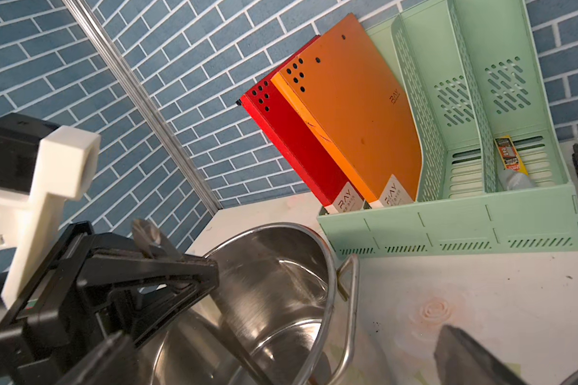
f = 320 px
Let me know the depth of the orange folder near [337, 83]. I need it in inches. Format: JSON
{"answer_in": 18.5}
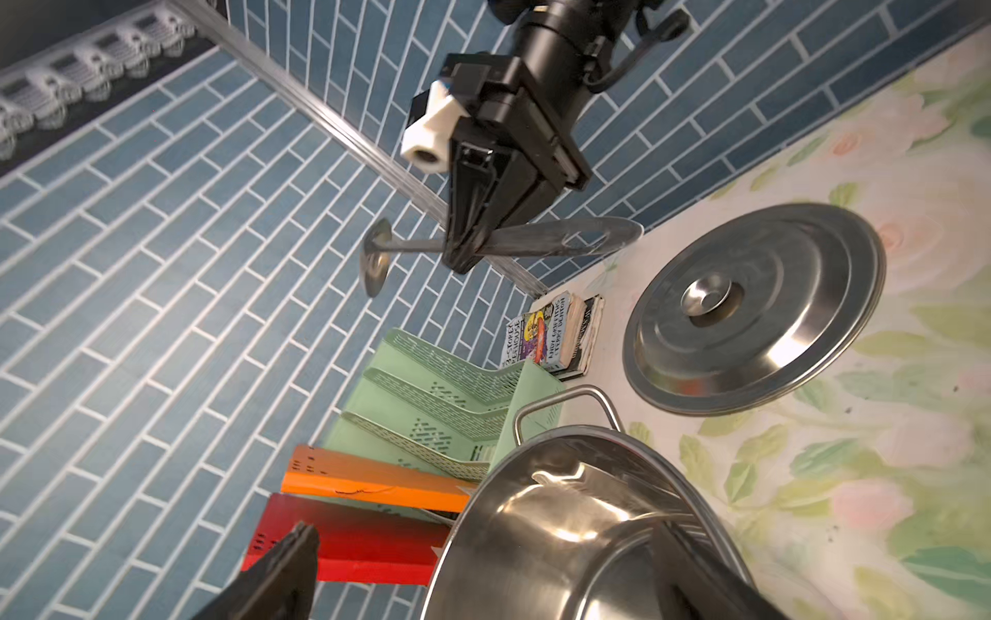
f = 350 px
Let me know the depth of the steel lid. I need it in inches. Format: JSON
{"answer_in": 14.0}
